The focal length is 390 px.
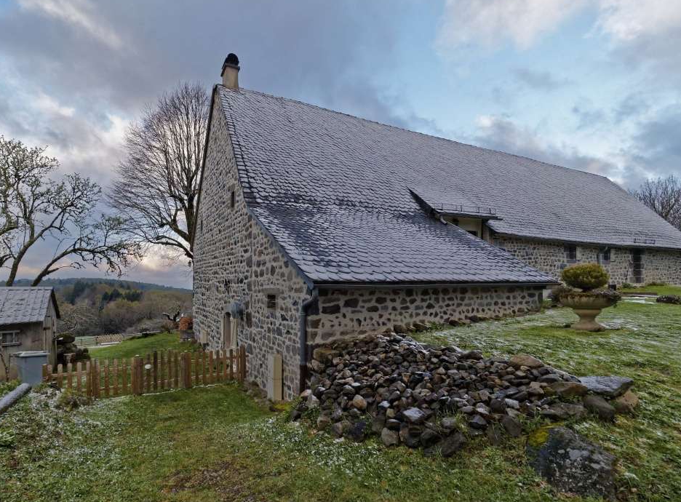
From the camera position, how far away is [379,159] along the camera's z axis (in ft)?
46.9

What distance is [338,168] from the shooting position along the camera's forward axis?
1235cm

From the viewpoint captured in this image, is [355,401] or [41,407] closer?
[355,401]

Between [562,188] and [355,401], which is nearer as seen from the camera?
[355,401]

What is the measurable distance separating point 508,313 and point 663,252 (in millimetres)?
16089

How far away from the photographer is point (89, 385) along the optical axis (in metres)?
8.02

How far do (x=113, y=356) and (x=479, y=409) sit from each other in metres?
15.1

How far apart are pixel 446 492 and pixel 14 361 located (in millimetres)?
11897

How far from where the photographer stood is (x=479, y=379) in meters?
5.13

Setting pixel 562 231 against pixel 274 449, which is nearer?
pixel 274 449

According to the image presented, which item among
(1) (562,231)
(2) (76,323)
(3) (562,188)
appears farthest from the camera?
(2) (76,323)

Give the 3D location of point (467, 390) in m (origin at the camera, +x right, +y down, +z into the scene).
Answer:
(1.62, 1.78, 4.98)

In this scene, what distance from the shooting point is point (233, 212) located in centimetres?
1082

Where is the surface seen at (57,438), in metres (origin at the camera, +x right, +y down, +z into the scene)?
(-4.08, 2.70, 5.67)

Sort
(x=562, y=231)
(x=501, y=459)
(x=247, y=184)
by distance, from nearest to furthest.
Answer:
1. (x=501, y=459)
2. (x=247, y=184)
3. (x=562, y=231)

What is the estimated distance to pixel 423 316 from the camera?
8.30 metres

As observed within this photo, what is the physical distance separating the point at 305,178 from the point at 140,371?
627cm

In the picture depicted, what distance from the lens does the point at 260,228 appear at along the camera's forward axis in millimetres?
8760

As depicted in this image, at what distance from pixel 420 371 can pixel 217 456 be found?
2.96 metres

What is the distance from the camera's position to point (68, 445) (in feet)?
18.0

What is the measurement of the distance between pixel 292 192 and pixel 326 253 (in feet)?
10.2

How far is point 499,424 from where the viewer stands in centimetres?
434

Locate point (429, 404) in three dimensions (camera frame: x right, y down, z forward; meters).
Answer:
(1.10, 1.89, 4.83)
